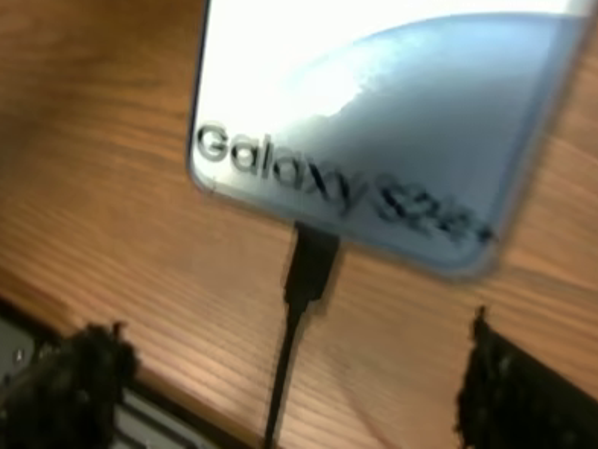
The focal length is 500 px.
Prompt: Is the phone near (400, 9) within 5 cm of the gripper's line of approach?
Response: no

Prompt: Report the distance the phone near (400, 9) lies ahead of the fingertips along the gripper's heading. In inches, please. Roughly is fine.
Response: 1 in forward.

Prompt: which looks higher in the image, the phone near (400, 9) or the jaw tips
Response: The phone near (400, 9).

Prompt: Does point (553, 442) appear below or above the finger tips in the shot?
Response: Below.

